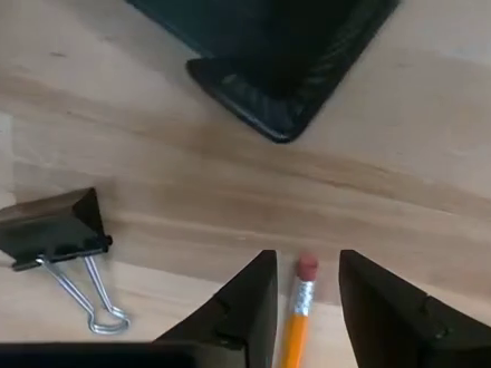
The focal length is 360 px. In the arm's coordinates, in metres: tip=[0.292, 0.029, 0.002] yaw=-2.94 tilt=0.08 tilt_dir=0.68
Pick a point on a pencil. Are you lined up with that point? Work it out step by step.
Pencil: pixel (308, 263)
Where the gripper would land: (313, 243)
Gap right in the picture ≈ -0.002 m
Gap up in the picture ≈ -0.008 m
Picture right, in the arm's axes = (cos(yaw), sin(yaw)) = (cos(-2.94), sin(-2.94)) = (-0.980, -0.200)
Picture up, in the arm's axes = (-sin(yaw), cos(yaw)) = (0.200, -0.980)
Move = gap right × picture right + gap up × picture up = -0.002 × (-0.980, -0.200) + (-0.008) × (0.200, -0.980) = (0.000, 0.008) m
Target = tip + move = (0.292, 0.029) + (0.000, 0.008) = (0.292, 0.037) m
Length of the move = √(0.000² + 0.008²) = 0.008 m
Lined up (within 0.02 m)? 0.008 < 0.02, so yes
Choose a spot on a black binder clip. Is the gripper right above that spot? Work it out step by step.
Black binder clip: pixel (45, 230)
Where the gripper would land: (313, 243)
Gap right in the picture ≈ -0.080 m
Gap up in the picture ≈ 0.010 m
Picture right, in the arm's axes = (cos(yaw), sin(yaw)) = (cos(-2.94), sin(-2.94)) = (-0.980, -0.200)
Picture up, in the arm's axes = (-sin(yaw), cos(yaw)) = (0.200, -0.980)
Move = gap right × picture right + gap up × picture up = -0.080 × (-0.980, -0.200) + 0.010 × (0.200, -0.980) = (0.080, 0.006) m
Target = tip + move = (0.292, 0.029) + (0.080, 0.006) = (0.372, 0.035) m
Length of the move = √(0.080² + 0.006²) = 0.080 m
Lined up (within 0.02 m)? 0.080 ≥ 0.02, so no
